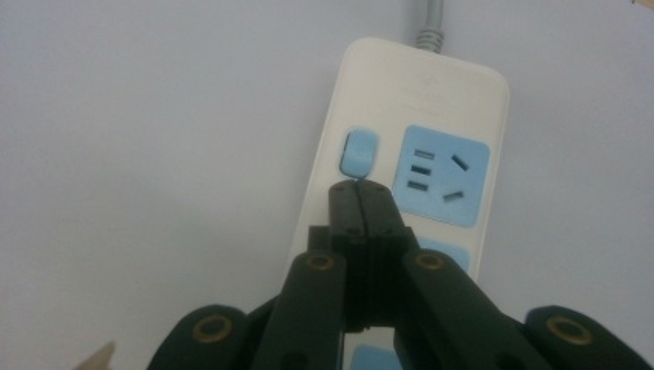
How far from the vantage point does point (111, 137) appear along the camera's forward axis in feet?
0.515

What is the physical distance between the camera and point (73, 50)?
0.162 metres

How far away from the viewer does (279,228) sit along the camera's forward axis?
15.4 cm

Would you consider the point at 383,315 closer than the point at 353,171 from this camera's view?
Yes

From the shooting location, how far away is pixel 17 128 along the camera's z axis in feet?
0.512

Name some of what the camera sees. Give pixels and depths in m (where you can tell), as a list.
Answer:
- grey cord (431, 19)
- blue socket (441, 174): 0.129 m
- small blue switch (358, 151): 0.130 m

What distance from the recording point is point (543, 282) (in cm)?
15.4

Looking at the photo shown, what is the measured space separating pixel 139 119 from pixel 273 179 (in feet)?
0.231

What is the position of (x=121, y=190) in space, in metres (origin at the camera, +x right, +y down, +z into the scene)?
(-0.095, 0.003, 0.154)

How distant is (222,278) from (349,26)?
136mm

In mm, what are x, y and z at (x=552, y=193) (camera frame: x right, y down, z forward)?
(109, 4, 160)

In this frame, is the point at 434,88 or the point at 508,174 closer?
the point at 434,88

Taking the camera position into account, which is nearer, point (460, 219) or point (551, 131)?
point (460, 219)

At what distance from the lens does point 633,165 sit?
164 mm

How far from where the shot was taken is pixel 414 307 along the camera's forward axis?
6.5cm

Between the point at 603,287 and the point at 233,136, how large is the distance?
0.187m

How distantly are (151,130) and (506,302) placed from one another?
7.23 inches

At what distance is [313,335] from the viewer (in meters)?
0.052
